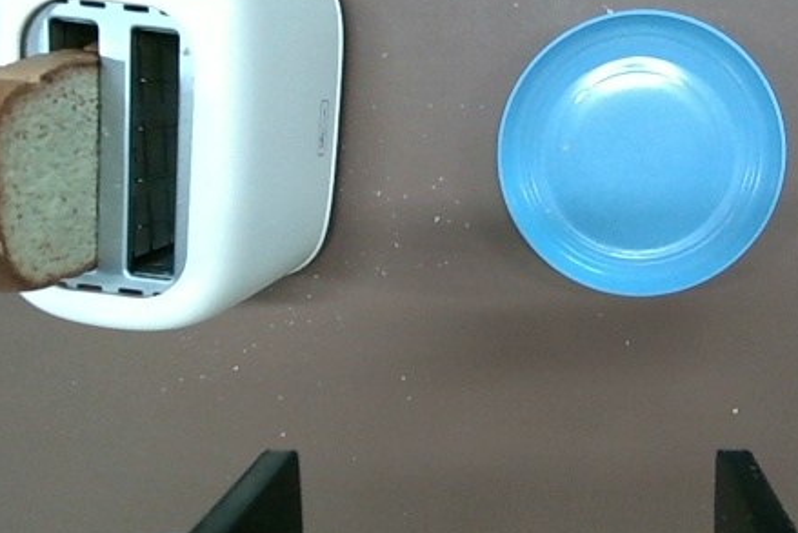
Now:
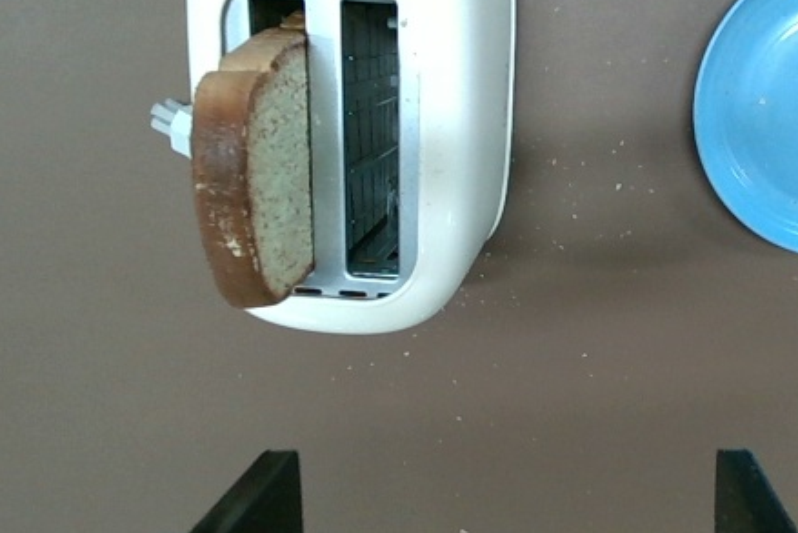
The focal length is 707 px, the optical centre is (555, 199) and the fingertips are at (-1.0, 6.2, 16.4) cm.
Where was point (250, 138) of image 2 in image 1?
[0, 136]
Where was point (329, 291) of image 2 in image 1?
[109, 288]
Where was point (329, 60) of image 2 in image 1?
[119, 80]
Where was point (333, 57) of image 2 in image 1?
[122, 77]
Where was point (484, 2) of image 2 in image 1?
[274, 40]
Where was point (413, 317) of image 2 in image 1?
[185, 316]
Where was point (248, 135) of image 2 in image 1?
out of view
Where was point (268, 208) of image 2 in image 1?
[25, 201]
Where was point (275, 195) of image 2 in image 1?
[38, 191]
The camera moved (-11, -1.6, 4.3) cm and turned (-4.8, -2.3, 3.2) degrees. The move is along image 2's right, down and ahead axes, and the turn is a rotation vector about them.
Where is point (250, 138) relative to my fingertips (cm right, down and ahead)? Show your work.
Same point in image 1: (0, 136)
Lens distortion: small
With the camera's turn undone = (0, 136) rotated by (4.8, 2.3, -3.2) degrees = (36, 108)
Parallax in x = 36 - 250 = -214 px
Pixels from centre = 36 - 555 = -519 px
Depth = (focal length · move right - pixels from centre · move ahead) / parallax = (707 · (-11) - (-519) · 4.3) / (-214) = (-7777 - (-2231.7)) / (-214) = -5545.3 / (-214) = 25.9 cm
Right of the camera = (x - centre x) · depth / focal length = (250 - 555) · 25.9 / 707 = -11.2 cm
Down from the camera = (y - centre y) · depth / focal length = (138 - 199) · 25.9 / 707 = -2.2 cm
From the fingertips = (right, down, depth) - fingertips = (-11.2, -2.2, 25.9) - (-1.0, 6.2, 16.4) = (-10.2, -8.4, 9.5) cm
Is that point where the fingertips would close? no
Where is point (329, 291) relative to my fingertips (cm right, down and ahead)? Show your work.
Same point in image 1: (109, 288)
Lens distortion: small
With the camera's turn undone = (109, 288) rotated by (4.8, 2.3, -3.2) degrees = (155, 250)
Parallax in x = 155 - 329 = -174 px
Pixels from centre = 155 - 555 = -400 px
Depth = (focal length · move right - pixels from centre · move ahead) / parallax = (707 · (-11) - (-400) · 4.3) / (-174) = (-7777 - (-1720)) / (-174) = -6057 / (-174) = 34.8 cm
Right of the camera = (x - centre x) · depth / focal length = (329 - 555) · 34.8 / 707 = -11.1 cm
Down from the camera = (y - centre y) · depth / focal length = (291 - 199) · 34.8 / 707 = 4.5 cm
From the fingertips = (right, down, depth) - fingertips = (-11.1, 4.5, 34.8) - (-1.0, 6.2, 16.4) = (-10.1, -1.7, 18.4) cm
Is that point where the fingertips would close? no
